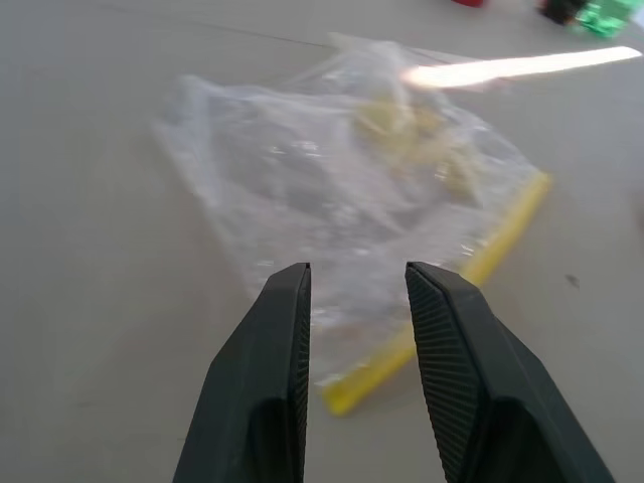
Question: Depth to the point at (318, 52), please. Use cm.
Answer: 26.8

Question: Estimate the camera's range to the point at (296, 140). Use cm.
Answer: 20.6

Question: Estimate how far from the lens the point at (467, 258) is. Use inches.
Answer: 7.7

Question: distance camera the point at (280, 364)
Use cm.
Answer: 6.2

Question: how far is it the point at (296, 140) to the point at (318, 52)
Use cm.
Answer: 9.8

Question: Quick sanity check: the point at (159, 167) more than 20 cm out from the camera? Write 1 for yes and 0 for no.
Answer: 0

